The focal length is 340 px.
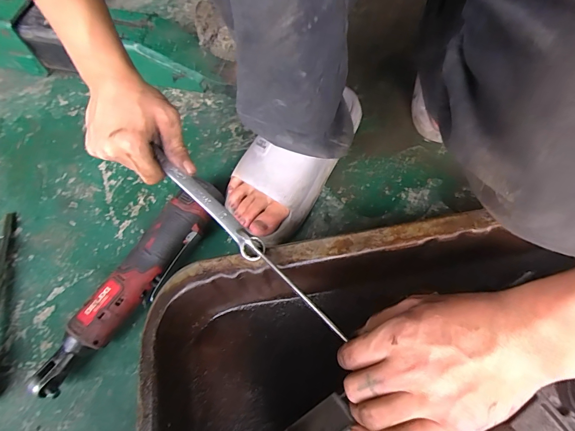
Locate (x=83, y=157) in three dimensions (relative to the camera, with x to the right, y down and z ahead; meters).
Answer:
(-0.309, -0.088, 0.522)

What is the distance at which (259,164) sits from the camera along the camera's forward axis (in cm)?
42.0

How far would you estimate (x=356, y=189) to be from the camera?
1.556 feet

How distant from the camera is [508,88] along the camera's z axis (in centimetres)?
15.6

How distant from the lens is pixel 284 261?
1.071 ft

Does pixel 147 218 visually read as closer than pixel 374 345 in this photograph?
No

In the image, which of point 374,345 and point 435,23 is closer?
point 374,345

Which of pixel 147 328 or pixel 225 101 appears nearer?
pixel 147 328

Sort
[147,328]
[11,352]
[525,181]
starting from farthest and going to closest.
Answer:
[11,352], [147,328], [525,181]

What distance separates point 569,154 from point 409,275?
0.976 ft

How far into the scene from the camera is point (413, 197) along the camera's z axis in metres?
0.463

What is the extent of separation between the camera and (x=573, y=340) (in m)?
0.179

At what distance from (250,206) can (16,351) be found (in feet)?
1.062

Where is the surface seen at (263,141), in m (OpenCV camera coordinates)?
(-0.029, -0.092, 0.427)

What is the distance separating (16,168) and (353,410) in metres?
0.576

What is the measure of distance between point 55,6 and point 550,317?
0.402 m

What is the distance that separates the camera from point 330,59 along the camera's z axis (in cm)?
26.2

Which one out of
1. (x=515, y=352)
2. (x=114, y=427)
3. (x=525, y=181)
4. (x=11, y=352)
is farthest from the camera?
(x=11, y=352)

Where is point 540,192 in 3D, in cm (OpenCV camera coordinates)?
(10.7, -1.0, 14.6)

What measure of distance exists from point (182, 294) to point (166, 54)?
13.19 inches

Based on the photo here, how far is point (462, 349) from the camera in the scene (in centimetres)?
19.6

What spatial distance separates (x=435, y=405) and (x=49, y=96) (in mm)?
687

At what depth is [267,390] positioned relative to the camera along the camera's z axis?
1.212ft
